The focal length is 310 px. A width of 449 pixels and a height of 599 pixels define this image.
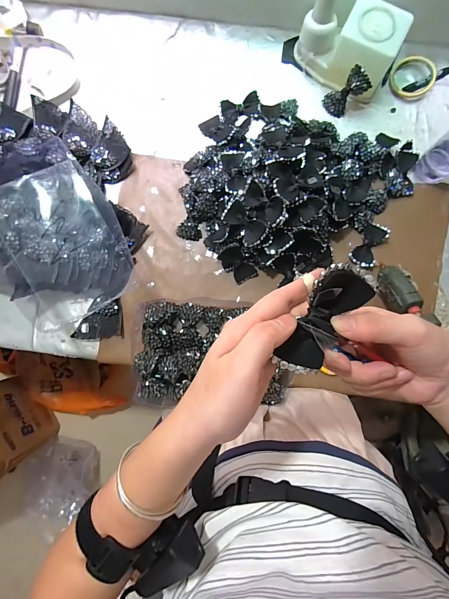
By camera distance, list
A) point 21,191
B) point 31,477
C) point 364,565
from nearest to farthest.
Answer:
point 364,565
point 21,191
point 31,477

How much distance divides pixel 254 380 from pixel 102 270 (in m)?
0.51

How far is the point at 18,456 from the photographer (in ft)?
3.59

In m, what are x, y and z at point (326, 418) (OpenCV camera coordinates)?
(0.155, 0.180, 0.465)

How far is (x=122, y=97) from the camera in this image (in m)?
0.68

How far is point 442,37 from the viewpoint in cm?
65.6

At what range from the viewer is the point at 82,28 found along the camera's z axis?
2.288 ft

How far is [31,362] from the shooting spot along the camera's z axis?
1.21 m

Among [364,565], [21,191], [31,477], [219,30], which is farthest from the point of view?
[31,477]

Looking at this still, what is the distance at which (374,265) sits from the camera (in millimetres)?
644

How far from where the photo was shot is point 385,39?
0.58 metres

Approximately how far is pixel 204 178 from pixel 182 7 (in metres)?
0.45

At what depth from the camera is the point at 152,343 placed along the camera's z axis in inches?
23.77

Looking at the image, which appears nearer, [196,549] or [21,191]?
[196,549]

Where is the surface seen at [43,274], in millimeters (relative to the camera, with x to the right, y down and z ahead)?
(-347, -48, 589)

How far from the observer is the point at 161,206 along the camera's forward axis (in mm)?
683

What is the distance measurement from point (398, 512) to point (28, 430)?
4.235ft

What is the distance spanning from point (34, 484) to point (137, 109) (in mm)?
1416

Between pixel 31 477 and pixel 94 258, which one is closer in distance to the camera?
pixel 94 258

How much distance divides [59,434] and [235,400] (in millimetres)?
1439

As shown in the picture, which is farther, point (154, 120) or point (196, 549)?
point (154, 120)

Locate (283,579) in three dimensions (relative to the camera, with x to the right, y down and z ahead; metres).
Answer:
(0.047, 0.225, 0.247)

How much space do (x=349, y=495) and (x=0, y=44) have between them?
1.02m
